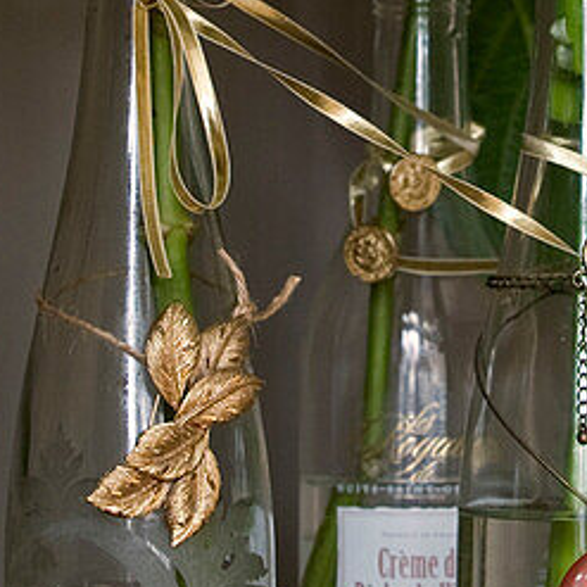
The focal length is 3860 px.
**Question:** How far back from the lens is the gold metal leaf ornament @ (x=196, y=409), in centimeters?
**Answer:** Its depth is about 99.4 centimeters.

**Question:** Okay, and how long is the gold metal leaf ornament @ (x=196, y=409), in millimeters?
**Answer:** I'd guess 67 millimeters.

